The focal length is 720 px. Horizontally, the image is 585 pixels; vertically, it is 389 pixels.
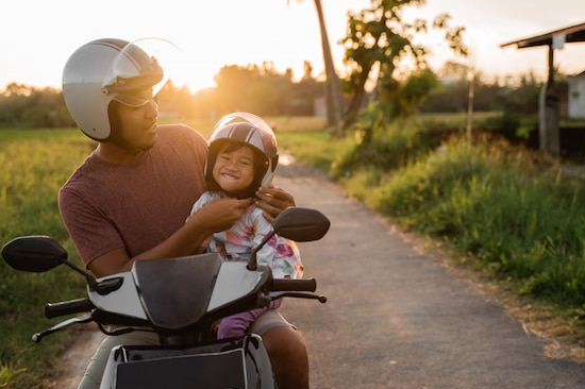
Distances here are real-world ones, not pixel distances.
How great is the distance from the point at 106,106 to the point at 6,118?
64.8 meters

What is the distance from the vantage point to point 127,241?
9.01 ft

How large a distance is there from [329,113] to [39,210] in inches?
771

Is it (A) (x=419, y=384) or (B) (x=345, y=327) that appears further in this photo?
(B) (x=345, y=327)

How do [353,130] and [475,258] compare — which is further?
[353,130]

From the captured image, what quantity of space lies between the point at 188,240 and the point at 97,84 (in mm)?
620

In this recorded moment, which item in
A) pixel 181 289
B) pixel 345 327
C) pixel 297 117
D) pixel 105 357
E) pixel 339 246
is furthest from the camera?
pixel 297 117

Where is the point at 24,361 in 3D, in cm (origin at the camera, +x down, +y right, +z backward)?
(103, -165, -447)

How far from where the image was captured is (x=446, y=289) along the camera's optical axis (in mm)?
6253

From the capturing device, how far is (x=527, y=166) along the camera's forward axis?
1114 centimetres

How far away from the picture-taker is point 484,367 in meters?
4.39

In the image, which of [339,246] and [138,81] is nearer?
[138,81]

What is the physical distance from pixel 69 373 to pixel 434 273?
3.66 metres

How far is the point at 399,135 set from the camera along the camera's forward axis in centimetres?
1542

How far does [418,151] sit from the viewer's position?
1411cm

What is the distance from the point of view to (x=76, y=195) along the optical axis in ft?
8.58

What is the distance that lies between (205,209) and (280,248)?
0.30 metres

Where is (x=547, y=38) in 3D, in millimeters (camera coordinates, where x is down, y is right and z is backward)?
(-2905, 4750, -13476)

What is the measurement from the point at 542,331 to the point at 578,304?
0.54 meters

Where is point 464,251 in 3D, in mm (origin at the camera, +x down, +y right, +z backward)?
(588, 1774, -7462)

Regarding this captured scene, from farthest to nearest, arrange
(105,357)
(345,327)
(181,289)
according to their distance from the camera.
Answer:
(345,327), (105,357), (181,289)

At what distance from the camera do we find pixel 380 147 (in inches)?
608

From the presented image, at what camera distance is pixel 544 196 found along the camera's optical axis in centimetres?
831
